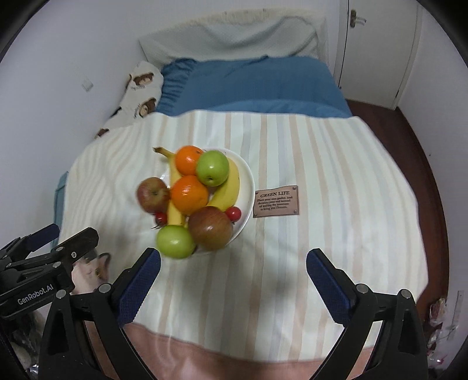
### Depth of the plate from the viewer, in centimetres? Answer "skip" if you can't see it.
29.3 cm

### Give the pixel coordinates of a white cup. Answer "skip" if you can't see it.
skip

